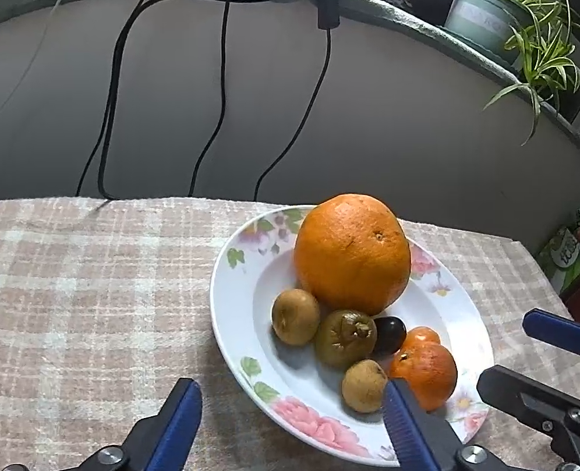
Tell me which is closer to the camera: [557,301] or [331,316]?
[331,316]

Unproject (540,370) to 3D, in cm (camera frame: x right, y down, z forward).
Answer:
(22.3, 10.9, 24.3)

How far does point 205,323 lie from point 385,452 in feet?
0.380

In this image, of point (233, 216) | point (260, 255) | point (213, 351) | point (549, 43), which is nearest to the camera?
point (213, 351)

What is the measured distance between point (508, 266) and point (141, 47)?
0.454 meters

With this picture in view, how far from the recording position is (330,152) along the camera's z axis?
17.05 inches

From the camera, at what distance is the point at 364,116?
407mm

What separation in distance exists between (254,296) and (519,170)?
0.553m

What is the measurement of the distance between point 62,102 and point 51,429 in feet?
1.044

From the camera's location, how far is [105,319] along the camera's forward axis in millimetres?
170

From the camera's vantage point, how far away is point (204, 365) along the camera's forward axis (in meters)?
0.169

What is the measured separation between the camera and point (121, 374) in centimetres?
15.1

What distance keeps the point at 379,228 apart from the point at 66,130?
13.12 inches

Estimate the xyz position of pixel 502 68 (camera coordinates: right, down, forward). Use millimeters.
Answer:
(283, -241, 389)

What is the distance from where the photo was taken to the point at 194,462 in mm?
130

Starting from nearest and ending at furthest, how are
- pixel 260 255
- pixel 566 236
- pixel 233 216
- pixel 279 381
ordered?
pixel 279 381
pixel 260 255
pixel 233 216
pixel 566 236

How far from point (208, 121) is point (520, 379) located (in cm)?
36.0

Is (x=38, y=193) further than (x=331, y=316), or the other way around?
(x=38, y=193)

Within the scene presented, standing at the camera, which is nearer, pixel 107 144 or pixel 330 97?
pixel 107 144

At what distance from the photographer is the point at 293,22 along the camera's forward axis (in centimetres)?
31.6

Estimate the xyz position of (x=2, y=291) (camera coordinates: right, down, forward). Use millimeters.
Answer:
(-166, 24, 156)

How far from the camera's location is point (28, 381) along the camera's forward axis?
12.8 centimetres

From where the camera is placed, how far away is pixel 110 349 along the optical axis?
15.8cm
